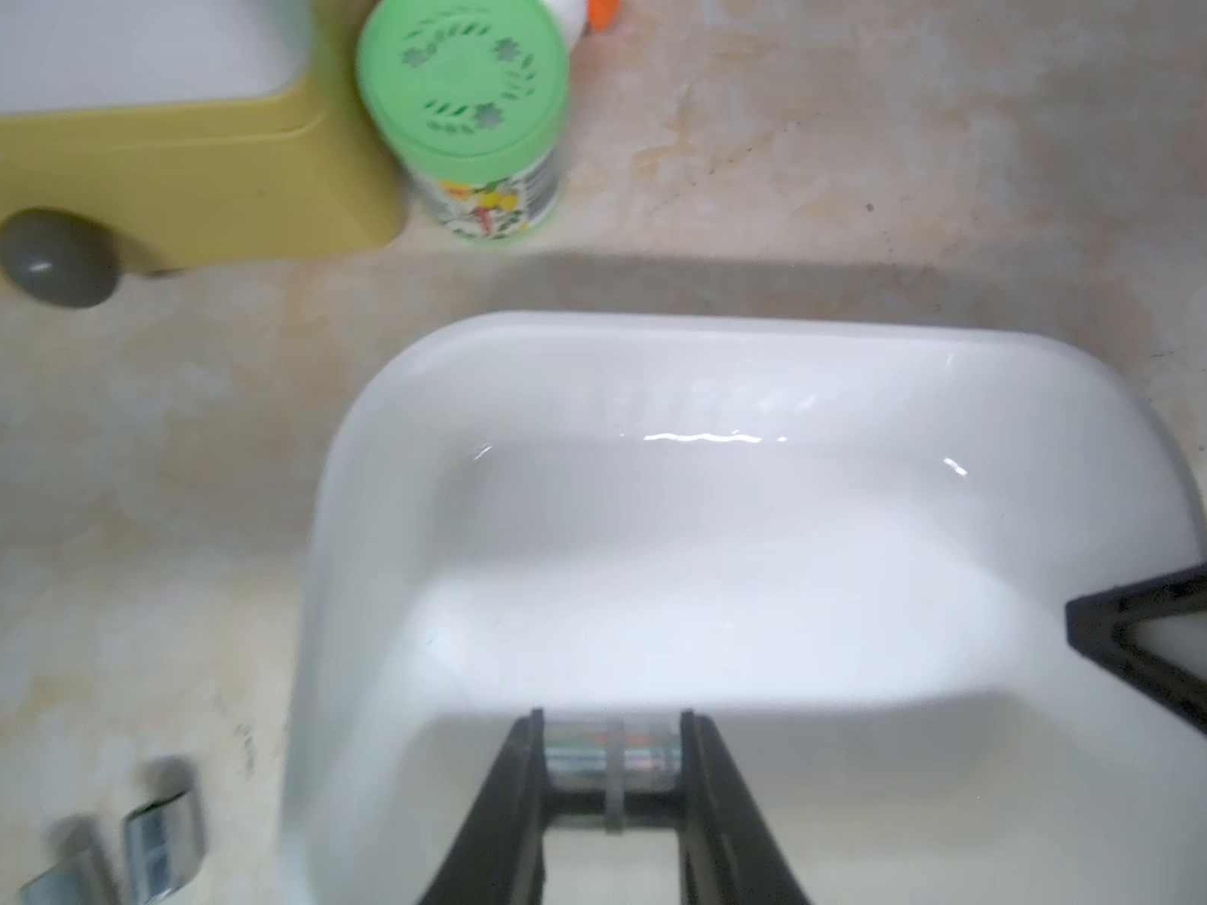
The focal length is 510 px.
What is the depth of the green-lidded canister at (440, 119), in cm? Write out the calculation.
Physical size: about 6.0 cm
Edges: (373, 119), (564, 119)
Size in pixels = 564 - 373 = 191 px
Depth = focal length * physical size / size in pixels = 510 * 6.0 / 191 = 16.0 cm
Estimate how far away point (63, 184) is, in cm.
15.0
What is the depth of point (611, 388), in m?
0.17
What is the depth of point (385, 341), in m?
0.20
